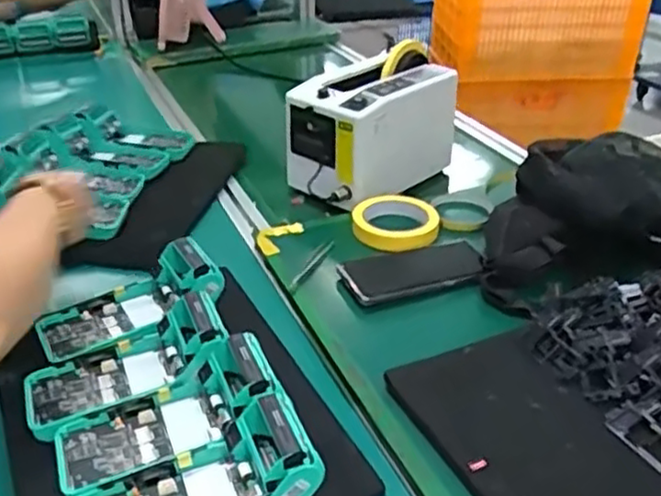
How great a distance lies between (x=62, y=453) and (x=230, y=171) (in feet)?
1.812

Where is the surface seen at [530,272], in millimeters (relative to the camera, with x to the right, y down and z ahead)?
(207, 25, 717)

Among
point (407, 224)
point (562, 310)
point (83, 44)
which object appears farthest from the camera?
point (83, 44)

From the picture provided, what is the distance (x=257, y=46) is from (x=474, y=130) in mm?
642

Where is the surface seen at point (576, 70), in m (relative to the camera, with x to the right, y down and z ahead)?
(0.952, -0.688, 2.686)

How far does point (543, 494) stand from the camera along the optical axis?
1.619 ft

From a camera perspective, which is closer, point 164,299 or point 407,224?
point 164,299

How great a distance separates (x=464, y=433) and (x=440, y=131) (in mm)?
569

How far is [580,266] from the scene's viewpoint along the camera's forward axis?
28.18 inches

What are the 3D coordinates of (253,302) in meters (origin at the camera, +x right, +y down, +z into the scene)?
(-0.081, 0.058, 0.734)

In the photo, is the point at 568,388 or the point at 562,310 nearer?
the point at 568,388

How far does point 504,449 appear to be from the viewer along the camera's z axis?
52.8 cm

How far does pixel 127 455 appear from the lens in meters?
0.538

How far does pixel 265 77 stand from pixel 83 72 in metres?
0.432

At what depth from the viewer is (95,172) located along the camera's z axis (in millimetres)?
977

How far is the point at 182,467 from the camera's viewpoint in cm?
51.8

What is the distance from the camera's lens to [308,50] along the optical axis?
1.718 m

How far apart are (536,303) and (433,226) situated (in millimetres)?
184

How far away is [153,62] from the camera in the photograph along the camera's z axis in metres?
1.501

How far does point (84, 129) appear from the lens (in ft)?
3.342

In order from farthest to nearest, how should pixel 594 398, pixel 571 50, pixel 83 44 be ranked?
pixel 571 50 > pixel 83 44 > pixel 594 398

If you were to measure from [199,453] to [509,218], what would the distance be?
414 millimetres

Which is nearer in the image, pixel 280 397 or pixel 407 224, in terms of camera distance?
pixel 280 397
